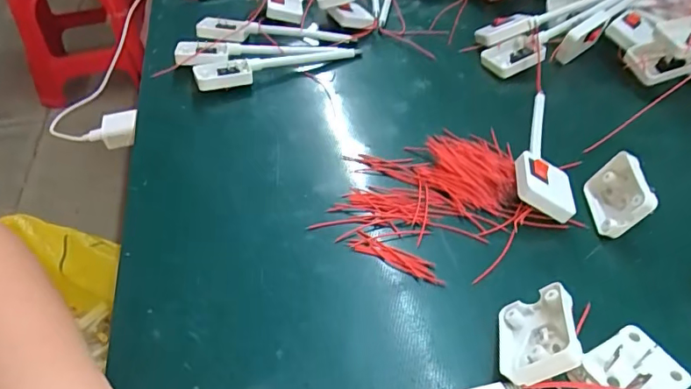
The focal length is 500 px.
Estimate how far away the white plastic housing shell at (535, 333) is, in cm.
25.5
